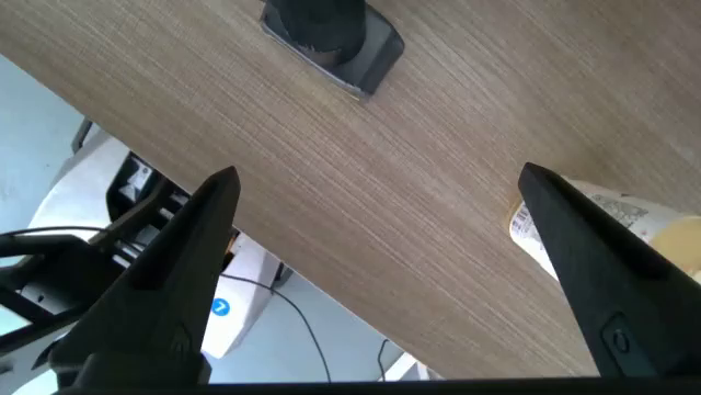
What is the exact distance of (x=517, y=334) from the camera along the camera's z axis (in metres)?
0.28

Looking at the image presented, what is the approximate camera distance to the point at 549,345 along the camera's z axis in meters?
0.28

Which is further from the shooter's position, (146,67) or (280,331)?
(280,331)

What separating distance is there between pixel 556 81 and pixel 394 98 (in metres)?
0.11

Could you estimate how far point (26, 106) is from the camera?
39.96 inches

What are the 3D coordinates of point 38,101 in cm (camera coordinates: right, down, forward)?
(-89.0, -26.6, 101.2)

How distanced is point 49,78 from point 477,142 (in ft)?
1.01

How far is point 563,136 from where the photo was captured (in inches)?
10.06

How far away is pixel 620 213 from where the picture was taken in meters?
0.19

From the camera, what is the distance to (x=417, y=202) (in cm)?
26.6

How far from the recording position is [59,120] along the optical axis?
3.346 ft

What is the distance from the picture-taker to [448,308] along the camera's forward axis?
281 millimetres

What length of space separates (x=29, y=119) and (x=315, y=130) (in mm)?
1193

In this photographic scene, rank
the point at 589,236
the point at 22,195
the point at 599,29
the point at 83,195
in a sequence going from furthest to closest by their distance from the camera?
the point at 22,195 → the point at 83,195 → the point at 599,29 → the point at 589,236

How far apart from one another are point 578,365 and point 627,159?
16.7cm

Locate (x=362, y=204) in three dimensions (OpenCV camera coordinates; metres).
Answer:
(0.008, 0.007, 0.267)

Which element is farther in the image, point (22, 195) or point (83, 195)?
point (22, 195)

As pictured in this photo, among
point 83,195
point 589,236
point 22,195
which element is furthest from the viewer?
point 22,195

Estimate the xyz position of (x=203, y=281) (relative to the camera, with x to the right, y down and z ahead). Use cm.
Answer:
(-3.8, 2.2, 9.1)

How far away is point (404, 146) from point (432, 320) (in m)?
0.14

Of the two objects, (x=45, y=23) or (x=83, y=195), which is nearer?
(x=45, y=23)

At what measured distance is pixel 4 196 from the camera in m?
1.06

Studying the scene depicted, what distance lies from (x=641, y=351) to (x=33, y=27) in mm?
361
